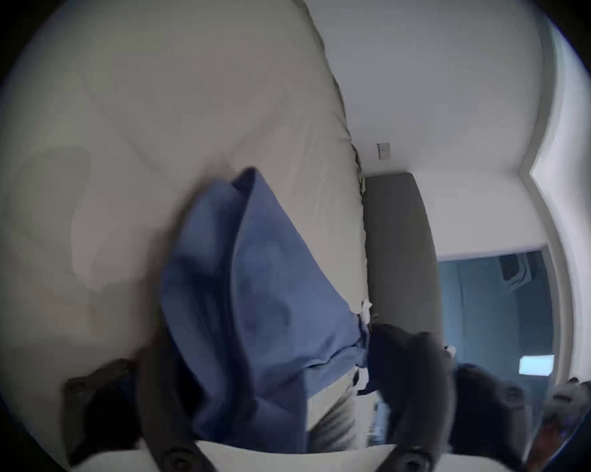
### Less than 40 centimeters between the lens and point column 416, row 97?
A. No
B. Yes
A.

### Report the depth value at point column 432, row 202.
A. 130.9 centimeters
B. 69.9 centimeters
A.

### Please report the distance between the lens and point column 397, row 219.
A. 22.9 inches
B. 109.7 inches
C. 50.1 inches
C.

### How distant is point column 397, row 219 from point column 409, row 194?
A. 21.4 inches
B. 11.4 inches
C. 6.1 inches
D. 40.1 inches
B.

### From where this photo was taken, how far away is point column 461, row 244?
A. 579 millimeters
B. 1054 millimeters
B.

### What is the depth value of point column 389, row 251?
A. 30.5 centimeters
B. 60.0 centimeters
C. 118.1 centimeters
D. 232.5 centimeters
C.

